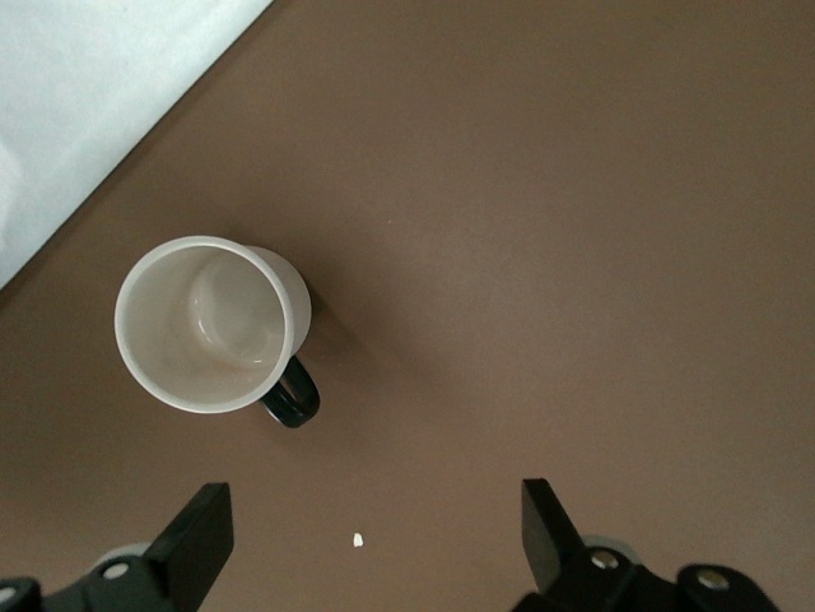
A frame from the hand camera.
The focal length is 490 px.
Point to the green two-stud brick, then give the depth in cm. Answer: This image doesn't seem to have a green two-stud brick in it.
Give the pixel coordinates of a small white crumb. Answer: x=357, y=539
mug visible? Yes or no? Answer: Yes.
